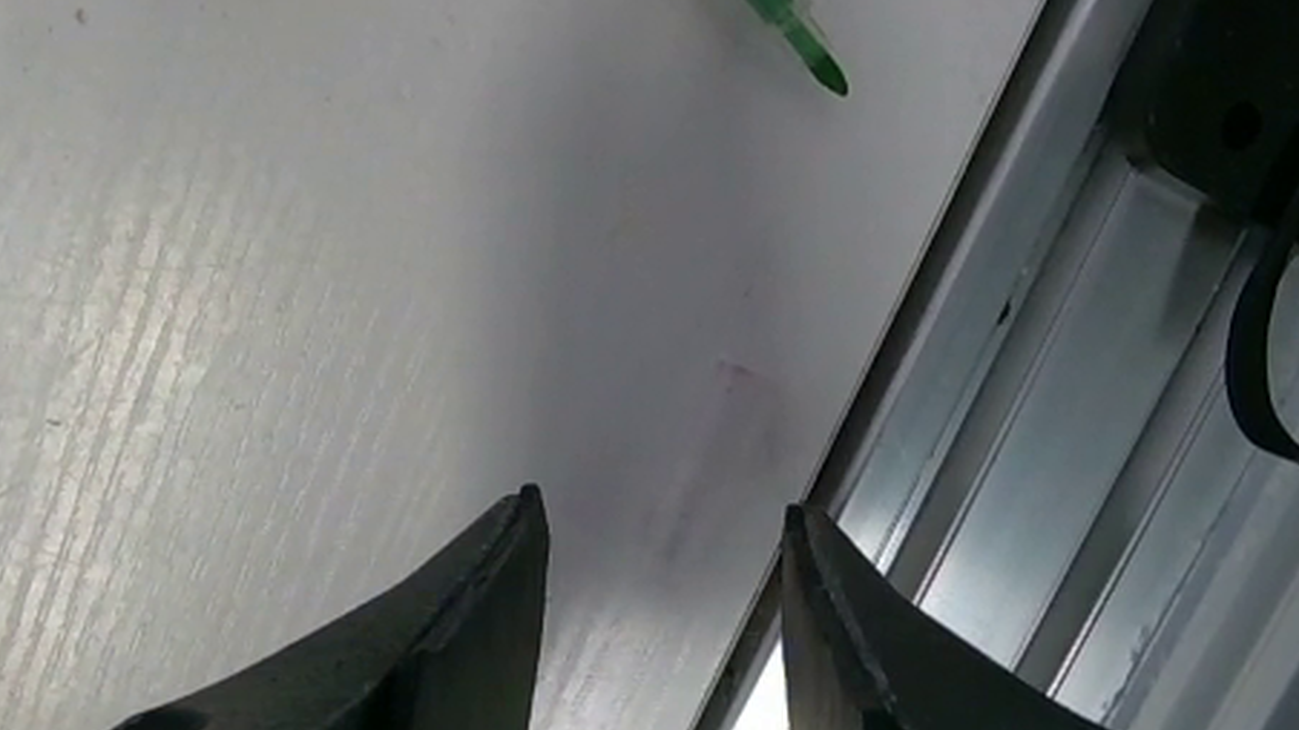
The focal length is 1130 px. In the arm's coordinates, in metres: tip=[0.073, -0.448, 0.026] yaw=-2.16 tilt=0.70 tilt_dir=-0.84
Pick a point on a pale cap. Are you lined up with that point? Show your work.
Pale cap: pixel (714, 461)
Where the gripper would land if lowered straight down: (649, 496)
Gap right in the image ≈ 0.010 m
Gap up in the image ≈ 0.005 m
Image right, in the arm's axes = (cos(yaw), sin(yaw)) = (cos(-2.16), sin(-2.16)) = (-0.556, -0.831)
Image up, in the arm's axes = (-sin(yaw), cos(yaw)) = (0.831, -0.556)
Move = gap right · image right + gap up · image up = 0.010 · (-0.556, -0.831) + 0.005 · (0.831, -0.556) = (-0.001, -0.011) m
Goal = tip + move = (0.073, -0.448) + (-0.001, -0.011) = (0.072, -0.459) m
Length of the move = √((-0.001)² + (-0.011)²) = 0.011 m
Lined up (within 0.02 m)? 0.011 < 0.02, so yes
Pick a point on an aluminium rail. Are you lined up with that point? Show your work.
Aluminium rail: pixel (1056, 357)
Where the gripper would land if lowered straight down: (649, 496)
Gap right in the image ≈ 0.061 m
Gap up in the image ≈ 0.019 m
Image right, in the arm's axes = (cos(yaw), sin(yaw)) = (cos(-2.16), sin(-2.16)) = (-0.556, -0.831)
Image up, in the arm's axes = (-sin(yaw), cos(yaw)) = (0.831, -0.556)
Move = gap right · image right + gap up · image up = 0.061 · (-0.556, -0.831) + 0.019 · (0.831, -0.556) = (-0.018, -0.061) m
Goal = tip + move = (0.073, -0.448) + (-0.018, -0.061) = (0.055, -0.509) m
Length of the move = √((-0.018)² + (-0.061)²) = 0.064 m
Lined up (within 0.02 m)? 0.064 ≥ 0.02, so no
